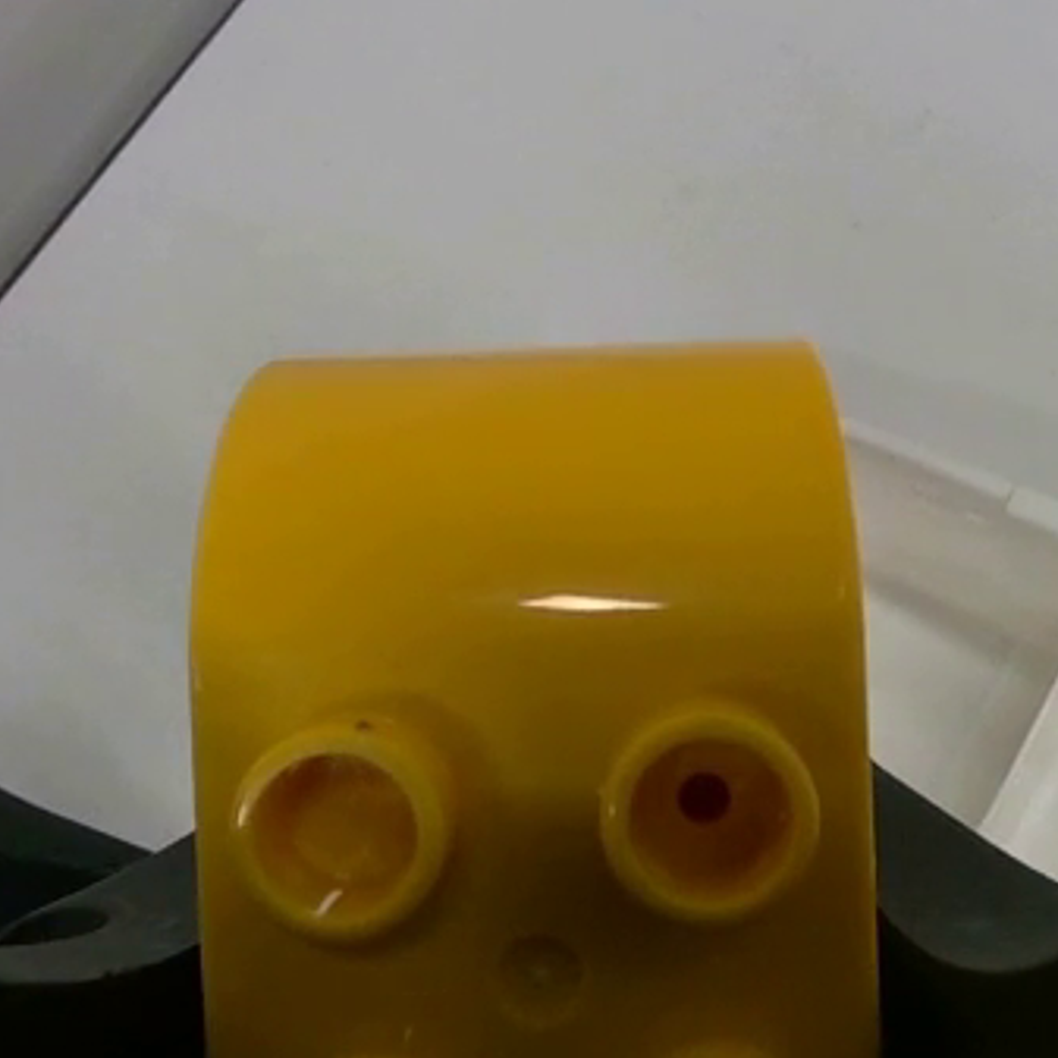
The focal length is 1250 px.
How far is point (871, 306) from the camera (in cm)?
39.3
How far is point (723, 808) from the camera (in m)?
0.072
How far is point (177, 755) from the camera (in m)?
0.414
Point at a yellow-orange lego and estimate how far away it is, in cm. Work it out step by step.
Pixel: (529, 692)
Opposite edges: (200, 828), (868, 804)
Size in pixels = sqrt((868 - 200)**2 + (828 - 804)**2) = 668 px
Actual size ~ 3.8 cm
Depth = focal length * actual size / size in pixels = 1250 * 3.8 / 668 = 7.1 cm
